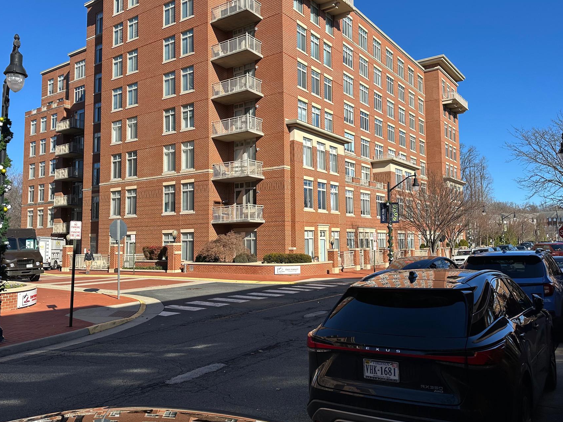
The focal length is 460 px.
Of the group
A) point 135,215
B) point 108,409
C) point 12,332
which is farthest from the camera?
point 135,215

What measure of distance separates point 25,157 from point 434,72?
55.1 meters

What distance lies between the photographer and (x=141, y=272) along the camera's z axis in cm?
3308

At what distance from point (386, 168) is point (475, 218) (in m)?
17.2

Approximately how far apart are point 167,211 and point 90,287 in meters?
14.7

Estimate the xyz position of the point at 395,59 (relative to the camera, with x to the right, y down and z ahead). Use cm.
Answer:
(1402, -1866, 5619)

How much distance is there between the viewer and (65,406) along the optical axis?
5812 mm

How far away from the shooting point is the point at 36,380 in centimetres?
717

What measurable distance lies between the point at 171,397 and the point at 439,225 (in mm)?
37143

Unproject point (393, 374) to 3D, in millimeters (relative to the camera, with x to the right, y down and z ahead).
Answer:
(916, 1340, 3778)

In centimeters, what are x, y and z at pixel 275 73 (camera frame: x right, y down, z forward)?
(-46, -992, 3284)

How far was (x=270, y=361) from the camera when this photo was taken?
7.85m

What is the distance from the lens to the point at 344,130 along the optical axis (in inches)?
1673

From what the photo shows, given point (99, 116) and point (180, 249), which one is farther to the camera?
point (99, 116)

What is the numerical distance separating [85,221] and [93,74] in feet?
47.1

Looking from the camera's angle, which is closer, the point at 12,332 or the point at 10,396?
the point at 10,396

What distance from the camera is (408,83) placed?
59247mm

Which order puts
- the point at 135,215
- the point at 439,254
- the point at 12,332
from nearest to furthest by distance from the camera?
the point at 12,332
the point at 135,215
the point at 439,254

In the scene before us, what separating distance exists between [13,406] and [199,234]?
27979mm

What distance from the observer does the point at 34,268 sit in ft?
77.9

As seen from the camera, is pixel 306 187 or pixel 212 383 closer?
pixel 212 383

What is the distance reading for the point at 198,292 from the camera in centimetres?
1962

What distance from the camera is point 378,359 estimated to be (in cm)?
386
